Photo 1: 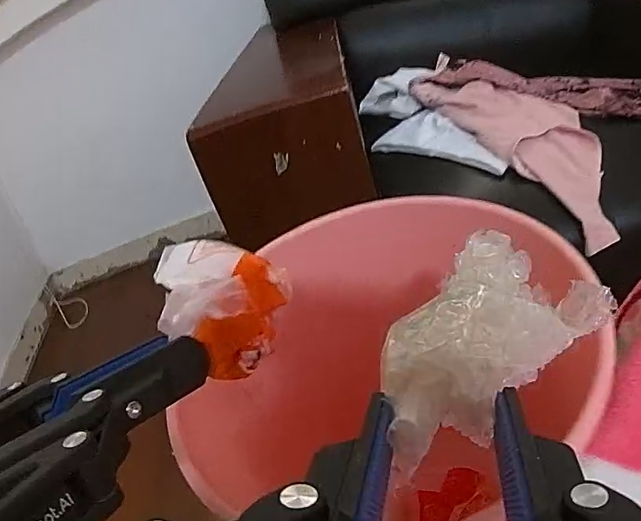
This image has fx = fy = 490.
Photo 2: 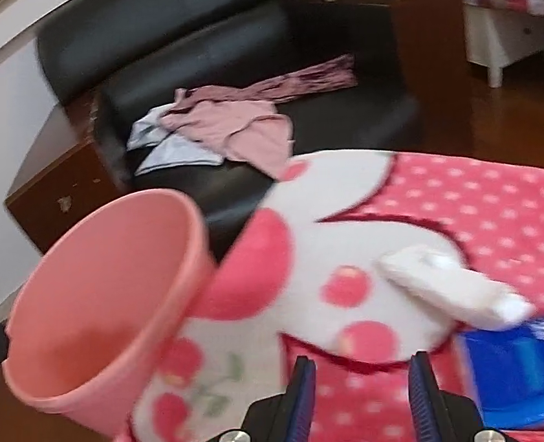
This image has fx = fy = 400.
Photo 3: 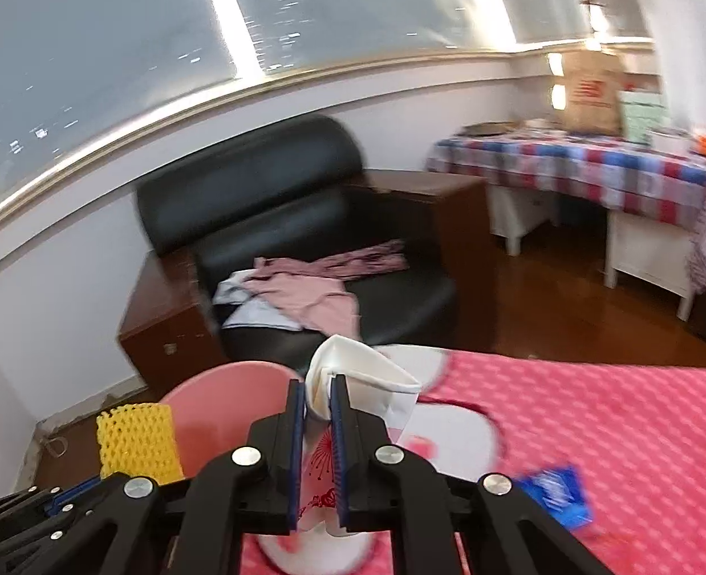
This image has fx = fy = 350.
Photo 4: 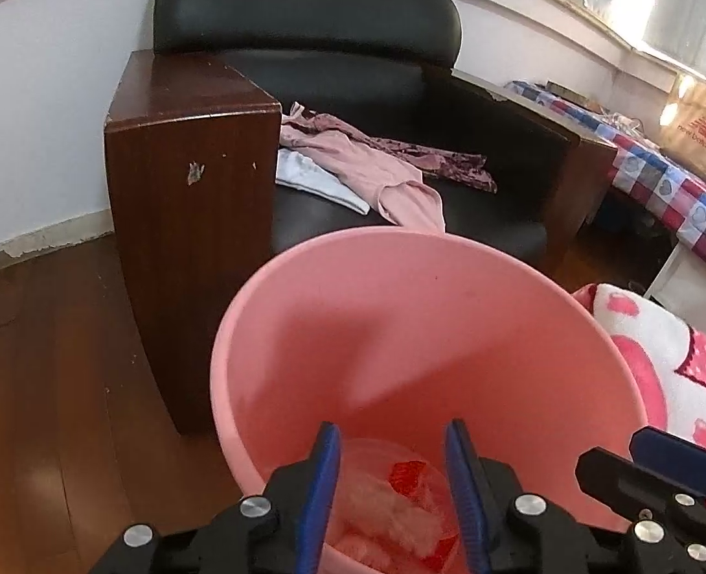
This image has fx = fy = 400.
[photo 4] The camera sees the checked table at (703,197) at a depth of 34 inches.
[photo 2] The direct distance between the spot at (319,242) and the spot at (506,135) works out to 43 inches.
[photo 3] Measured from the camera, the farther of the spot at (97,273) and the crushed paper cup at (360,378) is the spot at (97,273).
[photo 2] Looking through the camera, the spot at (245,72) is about 39 inches away.
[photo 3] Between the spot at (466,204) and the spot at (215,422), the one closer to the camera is the spot at (215,422).
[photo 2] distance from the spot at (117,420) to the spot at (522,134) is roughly 50 inches
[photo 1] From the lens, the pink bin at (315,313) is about 13 inches away.
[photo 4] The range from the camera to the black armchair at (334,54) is 32 inches.
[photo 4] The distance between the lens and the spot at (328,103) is 33 inches.
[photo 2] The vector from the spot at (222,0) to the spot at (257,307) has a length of 39 inches.
